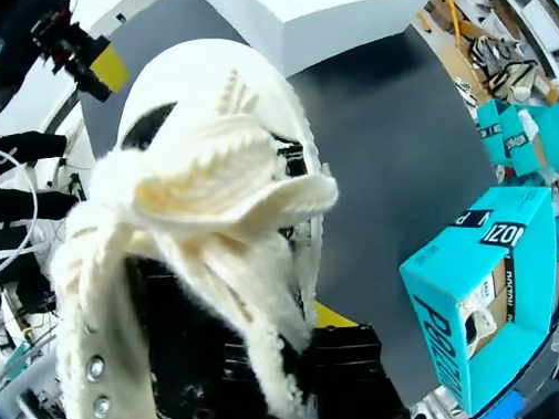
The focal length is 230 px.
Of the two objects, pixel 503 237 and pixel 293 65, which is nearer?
pixel 503 237

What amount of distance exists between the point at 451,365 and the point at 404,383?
0.155 meters

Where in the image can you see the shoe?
[198, 279]

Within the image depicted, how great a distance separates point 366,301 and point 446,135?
334mm

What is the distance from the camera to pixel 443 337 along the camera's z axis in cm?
25.5

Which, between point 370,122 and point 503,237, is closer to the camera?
point 503,237

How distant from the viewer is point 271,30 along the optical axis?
219mm

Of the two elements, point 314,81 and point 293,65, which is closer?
point 293,65

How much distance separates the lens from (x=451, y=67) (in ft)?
3.265

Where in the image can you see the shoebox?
(493,290)

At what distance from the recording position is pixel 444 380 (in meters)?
0.315

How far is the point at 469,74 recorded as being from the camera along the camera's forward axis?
0.953 meters

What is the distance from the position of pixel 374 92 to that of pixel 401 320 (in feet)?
1.331

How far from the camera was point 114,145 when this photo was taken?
337 mm

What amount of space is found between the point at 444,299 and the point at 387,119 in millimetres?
284

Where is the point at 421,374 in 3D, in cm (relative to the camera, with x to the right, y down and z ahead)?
(31.0, 37.4, 35.6)

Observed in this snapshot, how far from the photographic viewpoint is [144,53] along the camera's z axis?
32.7cm

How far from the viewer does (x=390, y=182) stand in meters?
0.337

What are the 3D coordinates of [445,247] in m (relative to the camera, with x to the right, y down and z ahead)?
(0.258, 0.057, 0.295)
